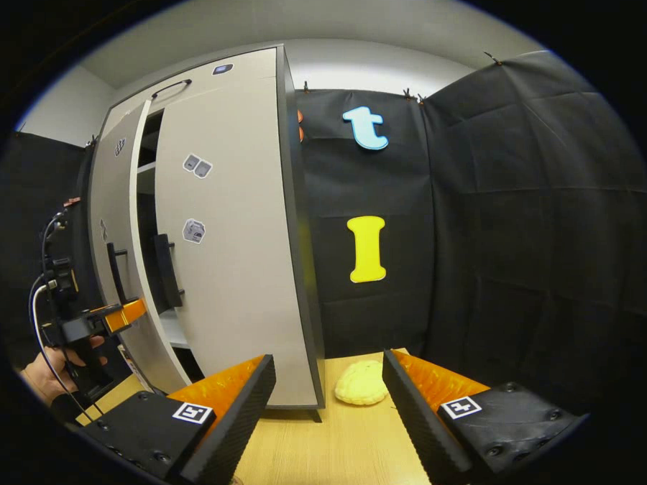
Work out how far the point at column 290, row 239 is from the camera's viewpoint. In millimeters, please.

370 millimeters

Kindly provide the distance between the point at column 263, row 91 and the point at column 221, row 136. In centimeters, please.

13.4 centimeters

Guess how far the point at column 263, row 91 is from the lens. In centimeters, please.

35.2 centimeters

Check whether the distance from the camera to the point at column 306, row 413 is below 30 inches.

Yes

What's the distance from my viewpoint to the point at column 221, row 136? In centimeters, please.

35.4 centimeters

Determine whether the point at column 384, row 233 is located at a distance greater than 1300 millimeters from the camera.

No

